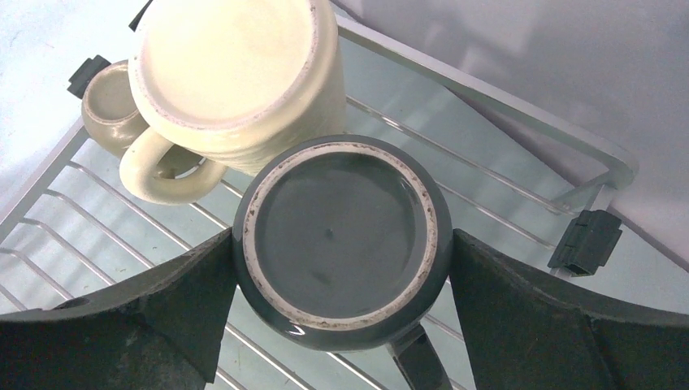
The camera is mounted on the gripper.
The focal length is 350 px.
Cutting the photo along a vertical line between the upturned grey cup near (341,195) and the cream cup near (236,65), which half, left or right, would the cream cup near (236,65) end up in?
Left
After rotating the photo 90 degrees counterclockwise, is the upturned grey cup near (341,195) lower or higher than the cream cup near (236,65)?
Higher
